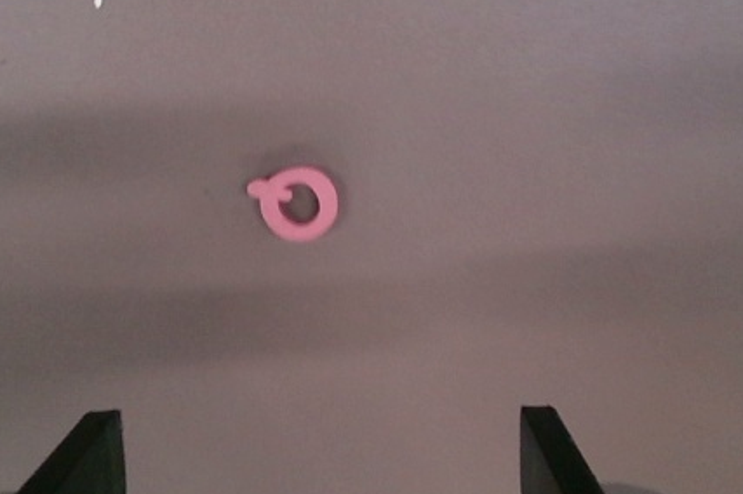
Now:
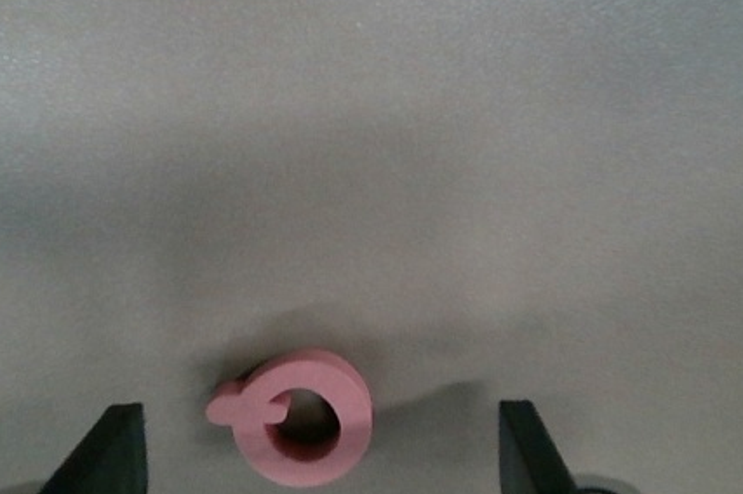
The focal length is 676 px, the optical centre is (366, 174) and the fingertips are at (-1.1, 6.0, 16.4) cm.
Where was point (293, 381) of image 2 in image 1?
[297, 178]
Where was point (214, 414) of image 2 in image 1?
[251, 189]
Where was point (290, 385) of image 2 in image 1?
[295, 180]
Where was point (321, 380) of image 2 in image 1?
[314, 178]
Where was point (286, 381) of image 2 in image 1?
[293, 178]
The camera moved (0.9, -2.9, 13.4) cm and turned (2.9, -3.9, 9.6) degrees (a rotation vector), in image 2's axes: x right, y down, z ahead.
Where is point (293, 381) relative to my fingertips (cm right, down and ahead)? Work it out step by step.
Match in image 1: (297, 178)
Lens distortion: small
With the camera's turn undone = (297, 178) rotated by (-2.9, 3.9, -9.6) degrees = (347, 220)
Disparity in y = 220 − 381 = -161 px
Pixels from centre = 220 − 174 = 46 px
Depth = (focal length × move down − pixels from centre × move ahead) ÷ disparity = (676 × (-2.9) − 46 × 13.4) ÷ (-161) = (-1960.4 − 616.4) ÷ (-161) = -2576.8 ÷ (-161) = 16.0 cm
Right of the camera = (x − centre x) × depth ÷ focal length = (293 − 366) × 16.0 ÷ 676 = -1.7 cm
Down from the camera = (y − centre y) × depth ÷ focal length = (381 − 174) × 16.0 ÷ 676 = 4.9 cm
From the fingertips = (right, down, depth) − fingertips = (-1.7, 4.9, 16.0) − (-1.1, 6.0, 16.4) = (-0.6, -1.1, -0.4) cm
Is that point where the fingertips would close? maybe
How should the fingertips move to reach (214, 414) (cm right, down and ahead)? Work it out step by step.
Match in image 1: (251, 189)
Lens distortion: small
With the camera's turn undone = (251, 189) rotated by (-2.9, 3.9, -9.6) degrees = (304, 238)
Disparity in y = 238 − 414 = -176 px
Pixels from centre = 238 − 174 = 64 px
Depth = (focal length × move down − pixels from centre × move ahead) ÷ disparity = (676 × (-2.9) − 64 × 13.4) ÷ (-176) = (-1960.4 − 857.6) ÷ (-176) = -2818 ÷ (-176) = 16.0 cm
Right of the camera = (x − centre x) × depth ÷ focal length = (214 − 366) × 16.0 ÷ 676 = -3.6 cm
Down from the camera = (y − centre y) × depth ÷ focal length = (414 − 174) × 16.0 ÷ 676 = 5.7 cm
From the fingertips = (right, down, depth) − fingertips = (-3.6, 5.7, 16.0) − (-1.1, 6.0, 16.4) = (-2.5, -0.3, -0.4) cm
Is that point where the fingertips would close? maybe
